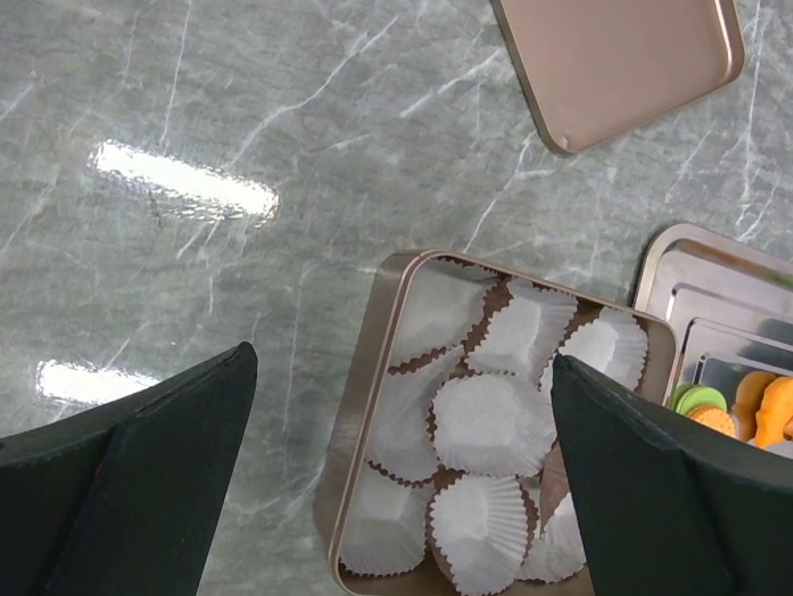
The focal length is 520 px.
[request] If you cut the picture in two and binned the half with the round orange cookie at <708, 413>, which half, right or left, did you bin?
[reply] right
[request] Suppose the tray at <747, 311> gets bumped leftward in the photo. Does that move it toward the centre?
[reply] yes
